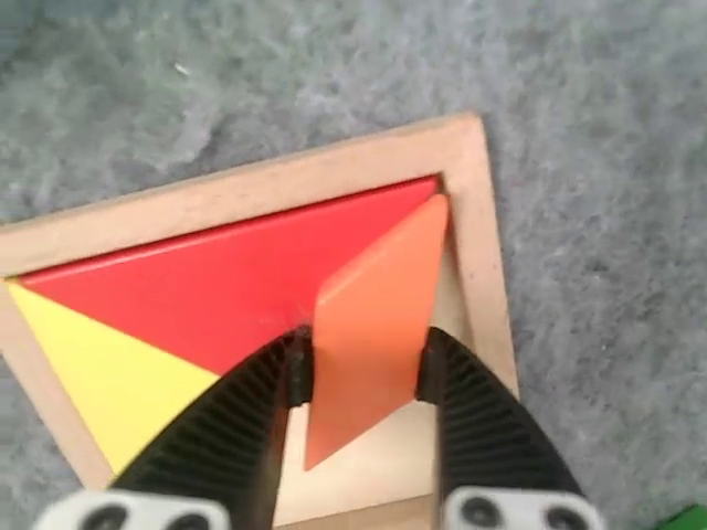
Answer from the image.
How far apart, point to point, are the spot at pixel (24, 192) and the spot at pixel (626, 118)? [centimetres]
Around 13.9 cm.
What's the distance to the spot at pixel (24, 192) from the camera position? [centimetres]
The depth is 11.2 cm.
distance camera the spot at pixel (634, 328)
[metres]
The depth is 0.139 m.
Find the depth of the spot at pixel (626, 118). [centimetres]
11.7 cm.
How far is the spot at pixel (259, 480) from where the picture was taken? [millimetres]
81 mm from the camera.
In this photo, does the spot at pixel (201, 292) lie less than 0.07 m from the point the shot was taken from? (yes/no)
No
